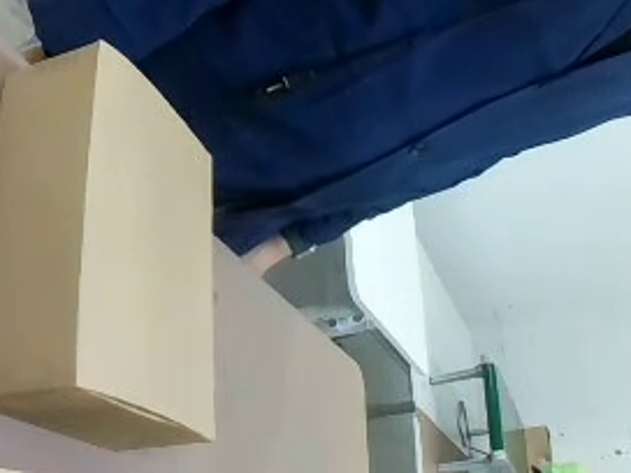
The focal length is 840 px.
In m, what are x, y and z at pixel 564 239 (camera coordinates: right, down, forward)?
(1.174, 0.011, 3.842)

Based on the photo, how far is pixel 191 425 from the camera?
22.63 inches

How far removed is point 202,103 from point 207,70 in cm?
3.9

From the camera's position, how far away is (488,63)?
0.801m

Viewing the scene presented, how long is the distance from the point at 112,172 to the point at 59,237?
0.064 m

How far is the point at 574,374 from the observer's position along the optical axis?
12.999 feet

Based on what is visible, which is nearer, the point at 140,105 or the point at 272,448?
the point at 140,105

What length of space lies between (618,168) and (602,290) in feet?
2.812

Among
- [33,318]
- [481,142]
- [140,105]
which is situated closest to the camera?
[33,318]

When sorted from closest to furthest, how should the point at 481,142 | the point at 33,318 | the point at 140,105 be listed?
the point at 33,318
the point at 140,105
the point at 481,142

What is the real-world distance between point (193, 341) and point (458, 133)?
40.4 centimetres

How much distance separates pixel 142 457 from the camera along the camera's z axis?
663mm

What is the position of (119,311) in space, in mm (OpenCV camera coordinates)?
(-122, 47, 513)

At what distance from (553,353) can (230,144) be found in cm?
350.9

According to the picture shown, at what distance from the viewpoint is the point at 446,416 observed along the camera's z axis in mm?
2612

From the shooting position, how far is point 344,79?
2.713 feet

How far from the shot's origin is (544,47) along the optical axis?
78.3 cm

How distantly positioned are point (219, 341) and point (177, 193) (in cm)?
26.5

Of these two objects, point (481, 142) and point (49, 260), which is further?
point (481, 142)

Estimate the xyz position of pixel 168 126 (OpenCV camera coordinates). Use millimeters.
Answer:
(-111, -84, 624)

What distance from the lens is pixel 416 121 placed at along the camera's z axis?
852 millimetres

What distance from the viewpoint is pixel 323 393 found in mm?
1122
